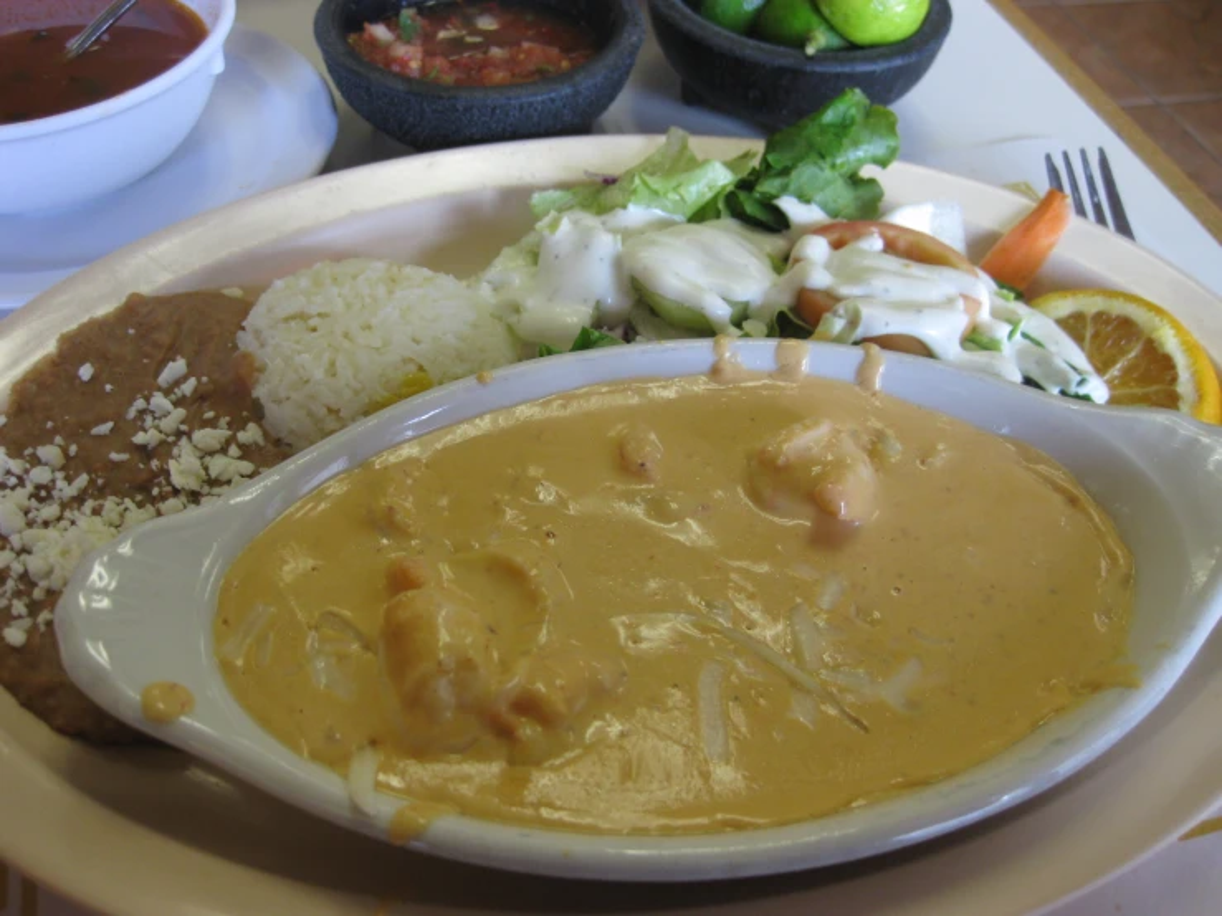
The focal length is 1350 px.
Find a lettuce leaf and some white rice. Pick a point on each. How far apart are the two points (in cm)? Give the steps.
Lettuce leaf: pixel (653, 184), depth: about 37.8 cm
White rice: pixel (364, 341), depth: about 35.3 cm
Difference across the image: about 9.0 cm
Depth difference = 37.8 - 35.3 = 2.5 cm
Total distance = sqrt(difference across the image^2 + depth difference^2) = sqrt(9.0^2 + 2.5^2) = 9.3 cm
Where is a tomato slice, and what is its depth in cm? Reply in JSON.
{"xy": [892, 247], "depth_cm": 36.5}
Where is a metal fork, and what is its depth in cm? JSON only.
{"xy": [1092, 190], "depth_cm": 43.0}
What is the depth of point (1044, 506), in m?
0.288
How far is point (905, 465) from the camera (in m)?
0.290
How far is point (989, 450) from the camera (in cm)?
29.6
